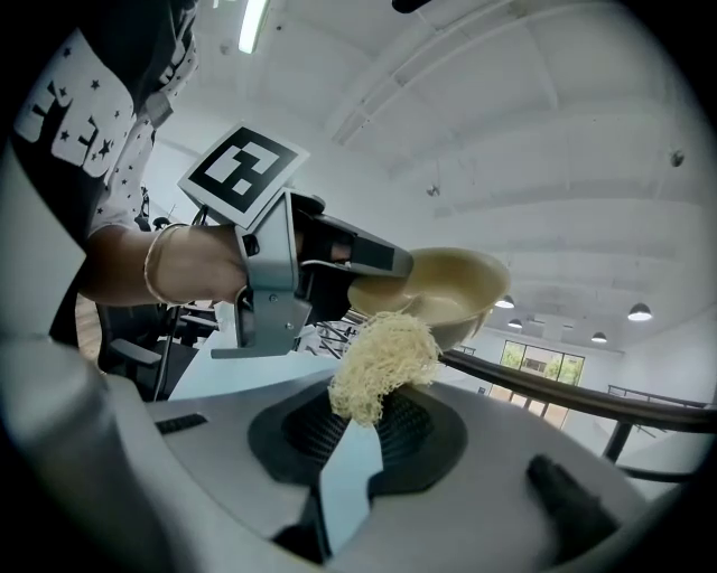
Quick sanity check: pixel column 262, row 256 more than 14 cm out from the camera?
=> no
quick q: pixel column 422, row 144 farther from cam than pixel column 328, row 241?
=> yes
How far apart, point to point, are pixel column 328, row 180 and pixel column 422, row 144 (cm)?
=> 166.5
How far apart are pixel column 473, row 195 and pixel column 262, row 256 in real space, point to point (cm)?
=> 376.4
Is pixel column 242, row 225 in excess of 6.8 cm from the lens?
=> yes
Estimate the real-world distance between pixel column 328, row 241 and pixel column 242, row 225. In cm, please.
=> 6.3
How far is pixel column 281, row 260 from where the picture was taken (cm)?
=> 10.3
What is the distance between the camera and pixel column 473, row 195 (cm)?
=> 264.9
